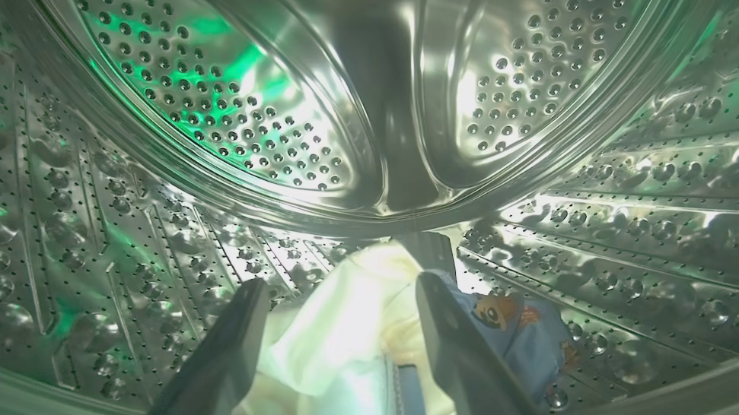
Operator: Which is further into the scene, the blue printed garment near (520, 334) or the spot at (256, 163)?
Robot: The spot at (256, 163) sits farther back.
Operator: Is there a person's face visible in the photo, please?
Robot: No, there isn't.
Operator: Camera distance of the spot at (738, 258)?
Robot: Estimated at 8.4in.
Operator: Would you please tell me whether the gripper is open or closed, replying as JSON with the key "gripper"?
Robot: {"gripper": "open"}
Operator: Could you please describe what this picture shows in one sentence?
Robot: The picture shows a dark gripper inside a shiny, perforated metal drum, like that of a washing machine, with some pale fabric and a blue printed cloth at the bottom.
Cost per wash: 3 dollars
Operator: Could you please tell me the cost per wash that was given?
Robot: The cost per wash is 3 dollars.
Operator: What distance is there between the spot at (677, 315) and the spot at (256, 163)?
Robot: They're about 14.2in apart.
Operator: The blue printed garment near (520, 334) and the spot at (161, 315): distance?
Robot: I'd say 10.5in.
